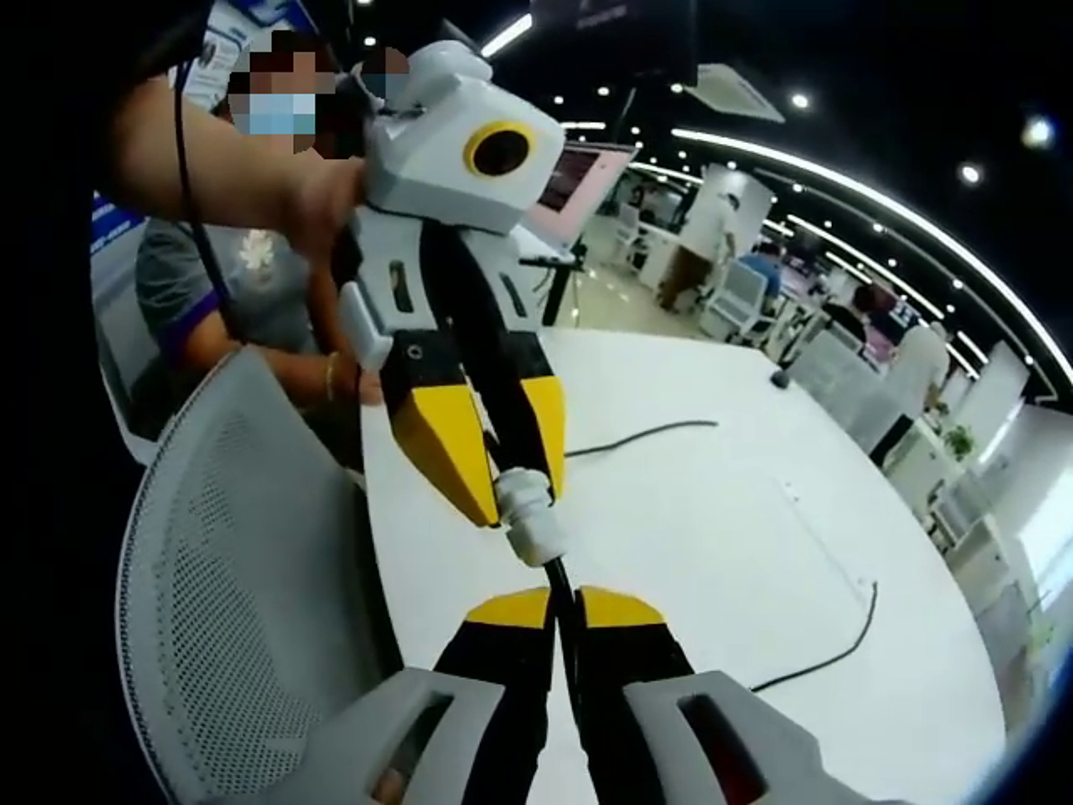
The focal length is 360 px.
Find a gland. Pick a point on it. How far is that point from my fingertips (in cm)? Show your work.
Where the fingertips would meet: at (563, 579), depth ≈ 12.5 cm
Gland: at (527, 515), depth ≈ 11.2 cm
Forward = object depth - fingertip depth = 11.2 - 12.5 = -1.3 cm
Right of the fingertips ≈ -1.2 cm
Down from the fingertips ≈ -3.0 cm
Total distance = √(forward² + right² + down²) = √((-1.3)² + (-1.2)² + (-3.0)²) = 3.5 cm
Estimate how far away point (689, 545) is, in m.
0.365
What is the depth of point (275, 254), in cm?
42.1
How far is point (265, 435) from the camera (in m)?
0.208
